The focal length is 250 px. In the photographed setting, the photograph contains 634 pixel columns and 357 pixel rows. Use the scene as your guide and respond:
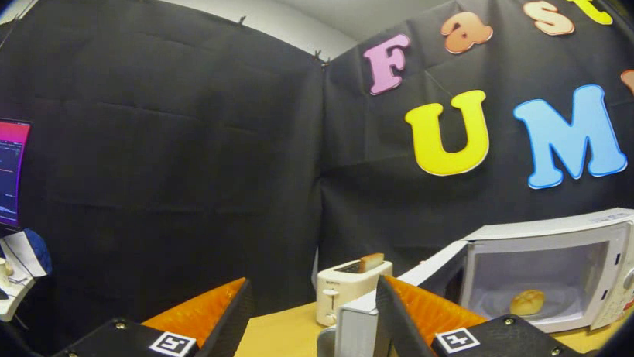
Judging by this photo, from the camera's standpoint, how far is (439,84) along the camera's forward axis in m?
0.820

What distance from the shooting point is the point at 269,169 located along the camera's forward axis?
3.291 feet

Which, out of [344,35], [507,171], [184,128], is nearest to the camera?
[507,171]

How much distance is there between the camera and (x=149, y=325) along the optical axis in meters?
0.071

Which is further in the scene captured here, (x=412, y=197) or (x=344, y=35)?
(x=344, y=35)

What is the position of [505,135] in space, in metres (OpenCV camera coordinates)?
(0.576, -0.154, 0.611)

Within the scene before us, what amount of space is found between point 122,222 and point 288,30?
195.0cm

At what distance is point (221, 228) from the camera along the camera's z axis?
832mm

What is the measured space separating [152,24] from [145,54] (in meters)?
0.224

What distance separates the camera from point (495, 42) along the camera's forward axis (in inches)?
24.73

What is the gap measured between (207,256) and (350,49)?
1.356m

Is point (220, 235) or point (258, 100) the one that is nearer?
point (220, 235)

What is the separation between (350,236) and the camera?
99.0 centimetres

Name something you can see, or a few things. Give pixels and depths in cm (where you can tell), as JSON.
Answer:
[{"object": "desk", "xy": [5, 309]}, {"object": "white microwave", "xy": [621, 256]}, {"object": "white toaster", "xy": [346, 288], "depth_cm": 44.4}, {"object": "round bread bun", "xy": [527, 301]}]

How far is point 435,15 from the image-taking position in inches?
33.45

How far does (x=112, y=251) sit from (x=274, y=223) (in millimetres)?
619

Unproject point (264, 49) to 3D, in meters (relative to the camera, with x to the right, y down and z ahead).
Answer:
(-0.268, -0.759, 1.130)

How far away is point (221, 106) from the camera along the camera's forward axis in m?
0.922
